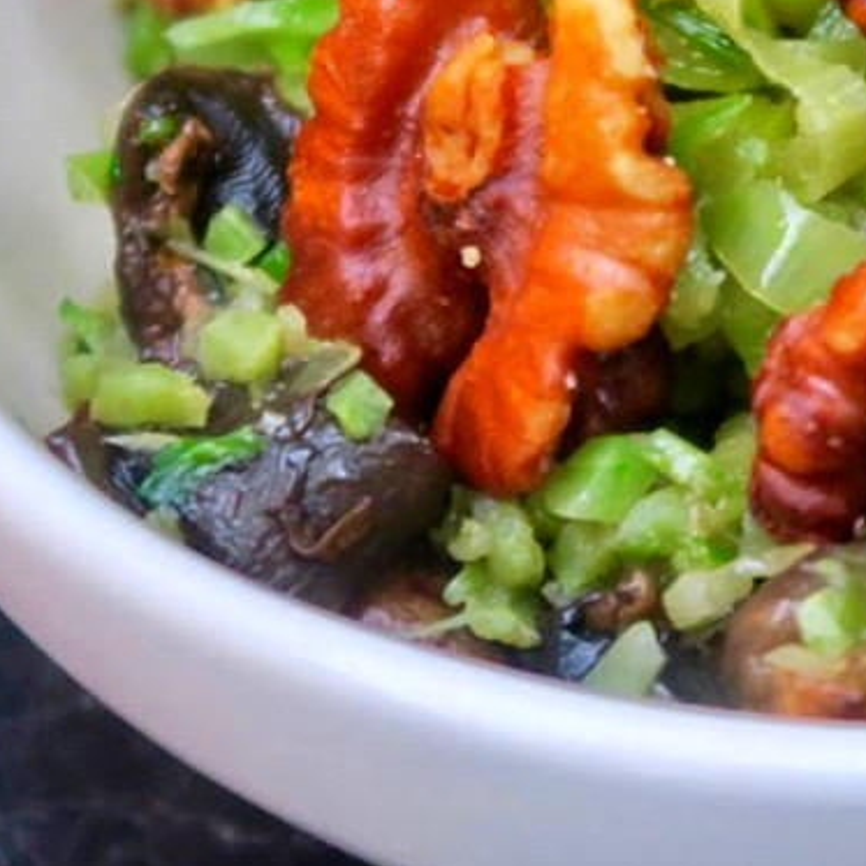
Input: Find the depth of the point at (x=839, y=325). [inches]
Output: 6.3 in
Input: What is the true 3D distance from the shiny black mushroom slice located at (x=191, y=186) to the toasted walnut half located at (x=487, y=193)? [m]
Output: 0.021 m
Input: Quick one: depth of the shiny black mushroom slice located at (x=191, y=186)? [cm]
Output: 18.3 cm
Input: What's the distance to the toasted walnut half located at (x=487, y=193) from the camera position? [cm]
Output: 17.1 cm
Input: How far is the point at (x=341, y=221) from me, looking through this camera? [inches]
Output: 6.9 in
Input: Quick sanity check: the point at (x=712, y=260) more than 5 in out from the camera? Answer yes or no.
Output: yes
